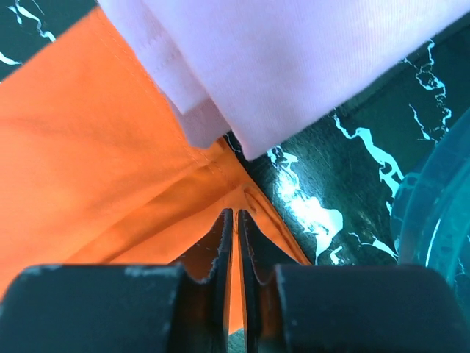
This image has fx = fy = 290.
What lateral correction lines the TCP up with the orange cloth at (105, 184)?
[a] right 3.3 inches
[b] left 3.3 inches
b
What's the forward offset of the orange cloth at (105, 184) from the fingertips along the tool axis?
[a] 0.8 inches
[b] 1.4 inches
b
